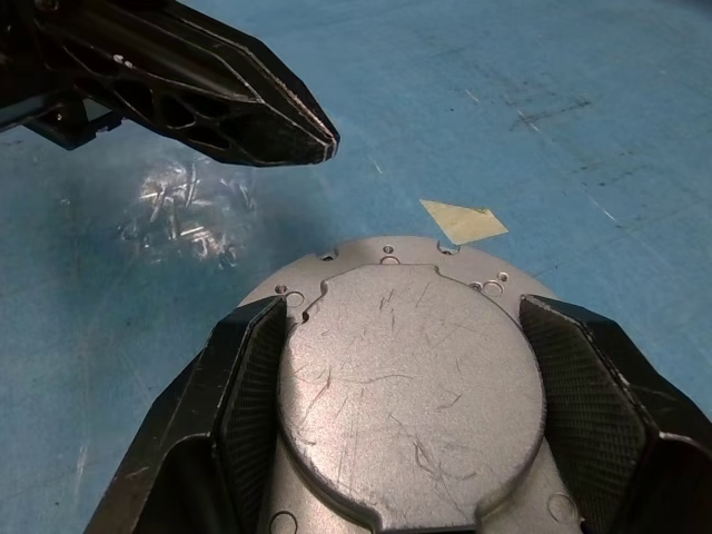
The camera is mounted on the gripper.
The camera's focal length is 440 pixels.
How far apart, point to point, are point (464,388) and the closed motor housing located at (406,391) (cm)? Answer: 1.1cm
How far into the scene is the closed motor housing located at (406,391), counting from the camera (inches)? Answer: 3.2in
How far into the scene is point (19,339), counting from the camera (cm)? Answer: 15.1cm
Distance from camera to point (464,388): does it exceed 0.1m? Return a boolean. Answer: false
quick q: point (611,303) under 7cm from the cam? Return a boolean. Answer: false
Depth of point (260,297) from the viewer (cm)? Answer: 10.4cm
